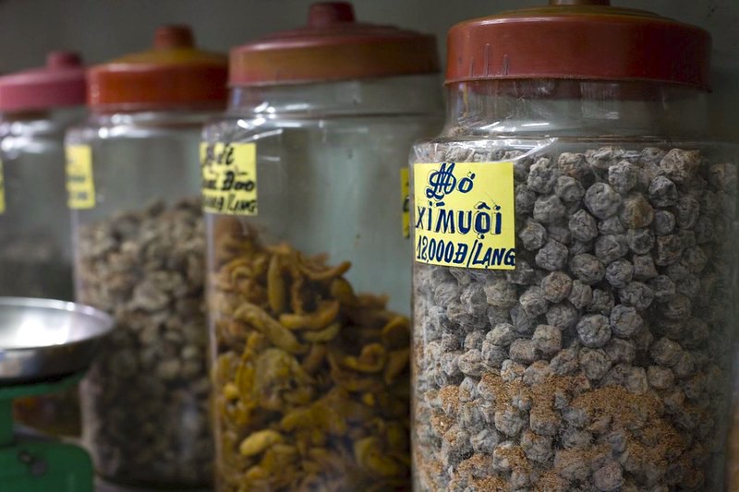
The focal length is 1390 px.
Which is closest to the camera between the yellow label at (465, 214) and the red plastic lid at (162, 76)? yellow label
Find the distance between the glass jar at (148, 259) and the camera. In inches, please. Roughly is fine. Digits only. 42
Can you tell how far the pile of dried fruit at (148, 346) is from the camera, in inches? Roughly is fine. Digits only. 42
Does the yellow label at (465, 214) fit in 5.7 in of space side to side? Yes
The pile of dried fruit at (148, 346) — real length, in inches? Roughly is fine. Digits only. 8
If you measured the glass jar at (148, 259) with a tape, what would you get along its longest side, in inches? Roughly is fine. Digits only. 14
